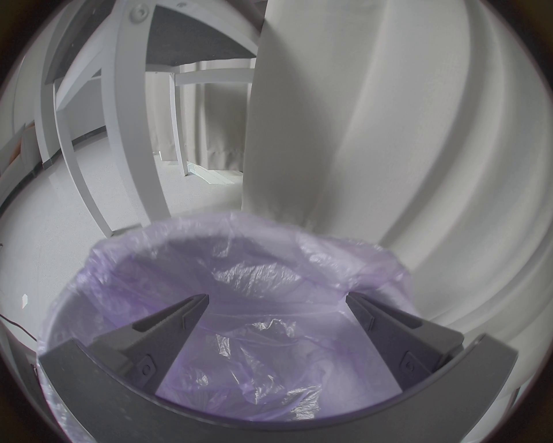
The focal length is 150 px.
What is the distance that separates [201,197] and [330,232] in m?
0.415

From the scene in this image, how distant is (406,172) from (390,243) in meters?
0.081

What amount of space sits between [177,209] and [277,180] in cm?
33.7

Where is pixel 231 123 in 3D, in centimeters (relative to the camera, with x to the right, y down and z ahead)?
(-14.4, -32.2, 41.8)

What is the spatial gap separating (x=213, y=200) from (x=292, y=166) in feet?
1.041

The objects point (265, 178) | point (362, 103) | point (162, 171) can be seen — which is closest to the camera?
point (362, 103)

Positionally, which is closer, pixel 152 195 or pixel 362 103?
pixel 152 195

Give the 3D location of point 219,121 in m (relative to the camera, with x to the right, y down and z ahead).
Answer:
(-0.186, -0.331, 0.414)

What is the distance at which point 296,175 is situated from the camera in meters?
0.246

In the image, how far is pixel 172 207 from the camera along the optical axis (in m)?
0.406

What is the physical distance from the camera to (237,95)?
14.01 inches

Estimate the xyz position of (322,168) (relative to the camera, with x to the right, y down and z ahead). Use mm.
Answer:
(76, -88, 230)

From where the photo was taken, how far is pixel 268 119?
7.53 inches

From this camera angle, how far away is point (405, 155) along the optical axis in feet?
0.354

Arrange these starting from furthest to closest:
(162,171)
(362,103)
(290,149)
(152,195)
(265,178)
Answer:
(162,171)
(265,178)
(290,149)
(362,103)
(152,195)

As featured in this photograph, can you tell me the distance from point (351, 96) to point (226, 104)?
0.393 metres

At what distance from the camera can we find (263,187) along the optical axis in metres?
0.271

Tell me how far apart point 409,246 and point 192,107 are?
2.206 ft

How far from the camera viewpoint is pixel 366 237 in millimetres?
164

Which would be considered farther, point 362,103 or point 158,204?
point 362,103

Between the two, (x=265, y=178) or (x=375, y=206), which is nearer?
(x=375, y=206)

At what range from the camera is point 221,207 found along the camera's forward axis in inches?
17.42

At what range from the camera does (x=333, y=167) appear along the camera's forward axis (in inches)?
8.78
